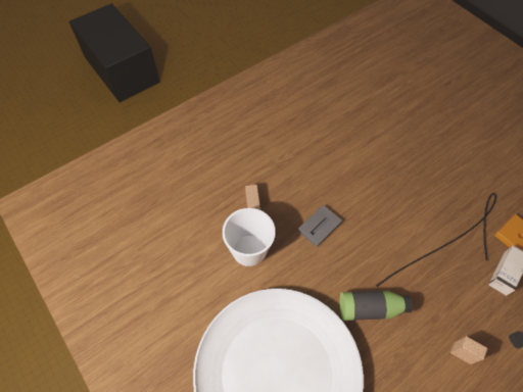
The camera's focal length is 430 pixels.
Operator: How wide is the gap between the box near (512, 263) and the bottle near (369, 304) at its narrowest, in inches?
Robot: 6.3 inches
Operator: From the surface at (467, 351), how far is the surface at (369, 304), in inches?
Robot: 6.5 inches
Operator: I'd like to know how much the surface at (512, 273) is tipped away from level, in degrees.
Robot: 0 degrees
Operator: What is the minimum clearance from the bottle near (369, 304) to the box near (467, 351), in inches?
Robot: 3.4 inches
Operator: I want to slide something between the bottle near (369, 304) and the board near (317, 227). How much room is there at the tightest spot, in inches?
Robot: 4.0 inches
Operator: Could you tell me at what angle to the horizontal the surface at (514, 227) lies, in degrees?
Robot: 1 degree
